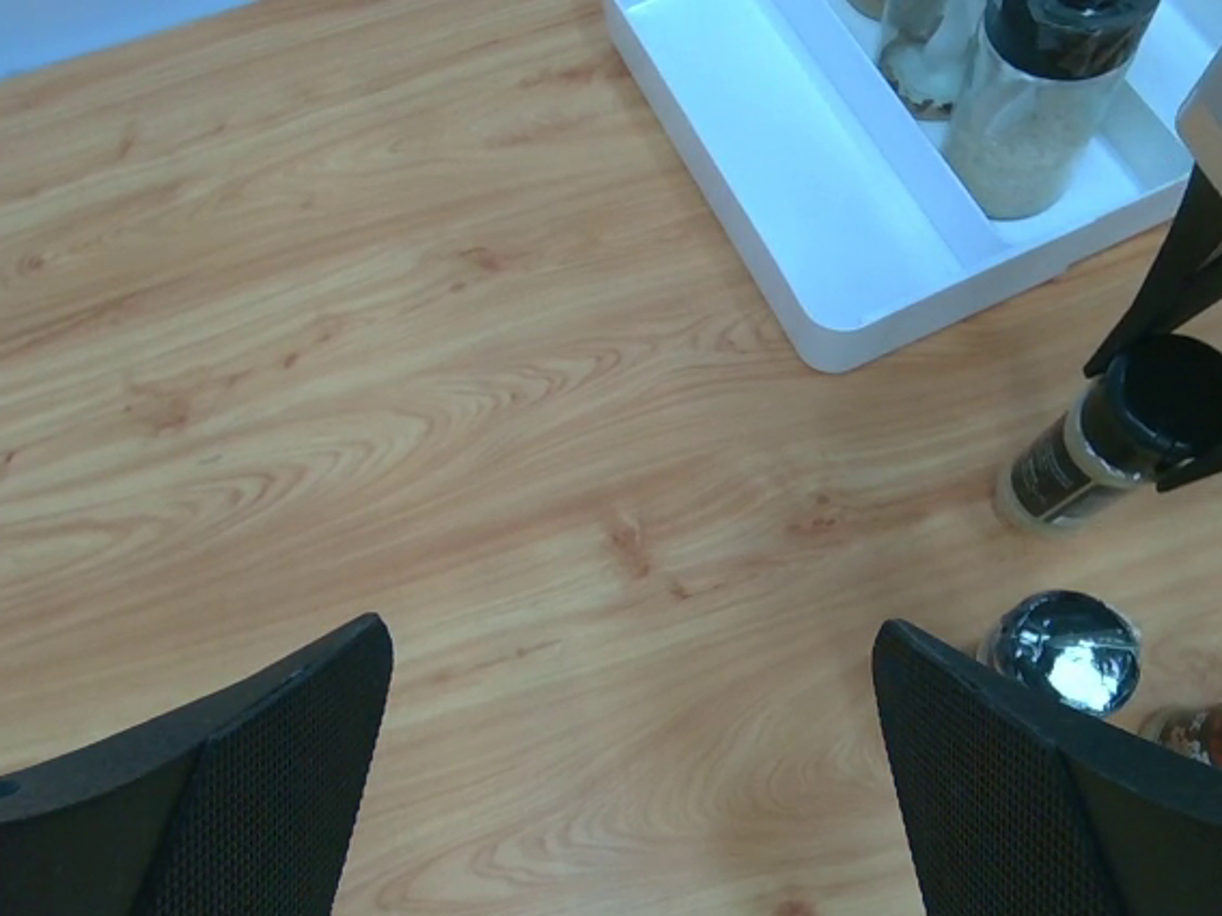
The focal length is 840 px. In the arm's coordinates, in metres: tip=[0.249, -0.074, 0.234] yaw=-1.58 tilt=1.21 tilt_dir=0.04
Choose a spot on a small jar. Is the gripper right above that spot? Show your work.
Small jar: pixel (1050, 63)
Going straight down, the gripper lands at: (701, 750)
Offset right in the picture ≈ 0.148 m
Offset up in the picture ≈ 0.254 m
Picture right, in the arm's axes = (cos(yaw), sin(yaw)) = (cos(-1.58), sin(-1.58)) = (-0.009, -1.000)
Picture up, in the arm's axes = (-sin(yaw), cos(yaw)) = (1.000, -0.009)
Move = offset right * picture right + offset up * picture up = 0.148 * (-0.009, -1.000) + 0.254 * (1.000, -0.009) = (0.253, -0.150) m
Target = tip + move = (0.249, -0.074) + (0.253, -0.150) = (0.502, -0.224) m
Length of the move = sqrt(0.253^2 + (-0.150)^2) = 0.294 m
Lined up (within 0.02 m)? 0.294 >= 0.02, so no
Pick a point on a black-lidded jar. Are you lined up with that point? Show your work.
Black-lidded jar: pixel (1167, 399)
Going straight down, the gripper lands at: (701, 750)
Offset right in the picture ≈ 0.150 m
Offset up in the picture ≈ 0.093 m
Picture right, in the arm's axes = (cos(yaw), sin(yaw)) = (cos(-1.58), sin(-1.58)) = (-0.009, -1.000)
Picture up, in the arm's axes = (-sin(yaw), cos(yaw)) = (1.000, -0.009)
Move = offset right * picture right + offset up * picture up = 0.150 * (-0.009, -1.000) + 0.093 * (1.000, -0.009) = (0.092, -0.151) m
Target = tip + move = (0.249, -0.074) + (0.092, -0.151) = (0.341, -0.225) m
Length of the move = sqrt(0.092^2 + (-0.151)^2) = 0.177 m
Lined up (within 0.02 m)? 0.177 >= 0.02, so no
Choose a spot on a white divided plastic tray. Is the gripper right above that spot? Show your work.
White divided plastic tray: pixel (865, 242)
Going straight down, the gripper lands at: (701, 750)
Offset right in the picture ≈ 0.087 m
Offset up in the picture ≈ 0.248 m
Picture right, in the arm's axes = (cos(yaw), sin(yaw)) = (cos(-1.58), sin(-1.58)) = (-0.009, -1.000)
Picture up, in the arm's axes = (-sin(yaw), cos(yaw)) = (1.000, -0.009)
Move = offset right * picture right + offset up * picture up = 0.087 * (-0.009, -1.000) + 0.248 * (1.000, -0.009) = (0.247, -0.089) m
Target = tip + move = (0.249, -0.074) + (0.247, -0.089) = (0.496, -0.163) m
Length of the move = sqrt(0.247^2 + (-0.089)^2) = 0.263 m
Lined up (within 0.02 m)? 0.263 >= 0.02, so no
